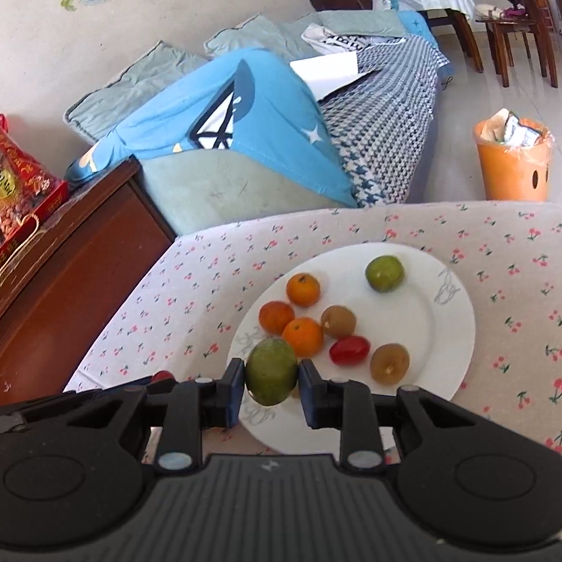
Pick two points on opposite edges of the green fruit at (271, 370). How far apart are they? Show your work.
True span ≈ 3.0 cm
Opposite edges: (271, 338), (271, 405)
Span in the image = 405 - 338 = 67 px
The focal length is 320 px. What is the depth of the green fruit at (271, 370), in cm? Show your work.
Depth = focal length * true span / span in the image = 320 * 3.0 / 67 = 14.3 cm
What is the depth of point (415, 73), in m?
0.814
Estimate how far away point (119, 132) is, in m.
0.444
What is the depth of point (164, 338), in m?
0.366
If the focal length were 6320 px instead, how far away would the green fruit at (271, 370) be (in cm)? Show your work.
Depth = focal length * true span / span in the image = 6320 * 3.0 / 67 = 283.0 cm
